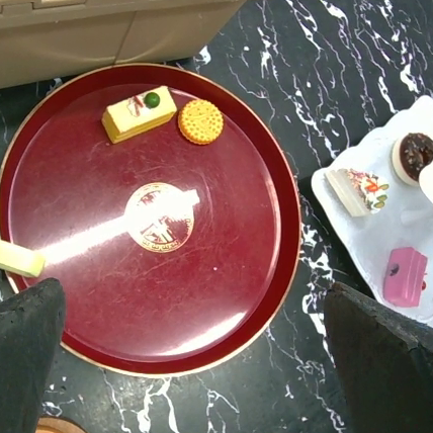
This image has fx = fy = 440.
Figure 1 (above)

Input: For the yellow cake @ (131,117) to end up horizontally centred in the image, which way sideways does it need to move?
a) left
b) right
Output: b
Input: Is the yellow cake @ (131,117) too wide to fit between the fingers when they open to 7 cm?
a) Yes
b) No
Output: b
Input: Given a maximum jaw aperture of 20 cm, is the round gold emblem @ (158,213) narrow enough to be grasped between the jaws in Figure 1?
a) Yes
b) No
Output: a
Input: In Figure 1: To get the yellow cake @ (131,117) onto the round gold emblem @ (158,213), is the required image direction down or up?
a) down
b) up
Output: a
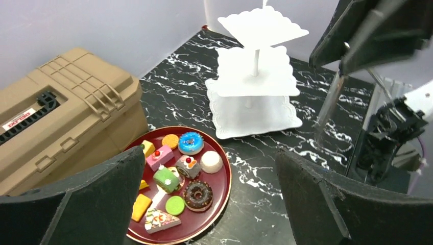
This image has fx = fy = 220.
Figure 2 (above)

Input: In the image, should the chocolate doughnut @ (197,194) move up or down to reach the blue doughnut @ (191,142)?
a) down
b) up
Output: b
